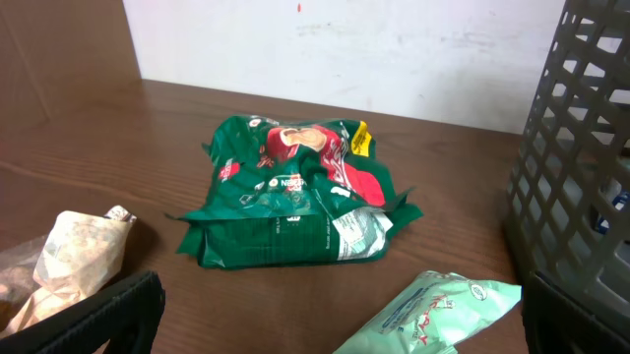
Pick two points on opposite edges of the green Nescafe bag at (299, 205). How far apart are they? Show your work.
Physical span: about 15.1 cm
Edge pixels: (299, 124), (299, 264)
Span in the image = 264 - 124 = 140 px
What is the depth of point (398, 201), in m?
0.32
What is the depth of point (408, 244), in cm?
34.2
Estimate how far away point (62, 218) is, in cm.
22.7
